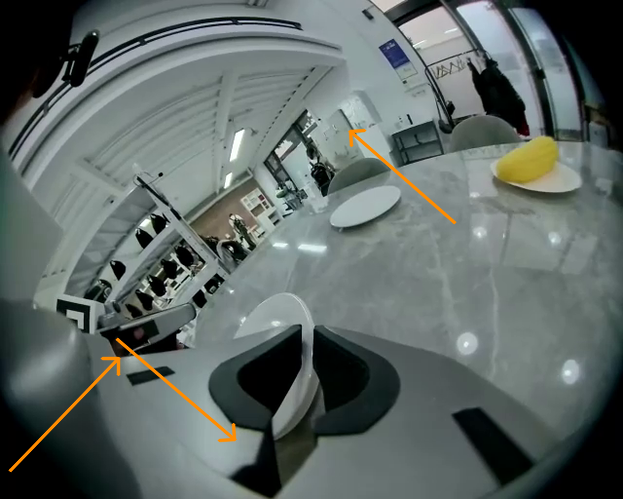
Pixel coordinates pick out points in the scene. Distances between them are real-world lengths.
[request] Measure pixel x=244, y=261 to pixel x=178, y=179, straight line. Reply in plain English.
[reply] That's roughly 374.2cm.
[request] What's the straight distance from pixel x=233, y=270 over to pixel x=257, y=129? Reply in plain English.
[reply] Just about 398.8cm.
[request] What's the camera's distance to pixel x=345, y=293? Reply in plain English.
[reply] Maybe 16.2cm.
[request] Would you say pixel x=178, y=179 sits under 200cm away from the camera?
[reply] no
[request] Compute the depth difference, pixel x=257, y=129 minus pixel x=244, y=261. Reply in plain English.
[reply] 252.9cm farther.
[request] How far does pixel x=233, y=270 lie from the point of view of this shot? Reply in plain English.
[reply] The camera is 115.9cm from pixel x=233, y=270.
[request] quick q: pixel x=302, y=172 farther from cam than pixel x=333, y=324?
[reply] yes
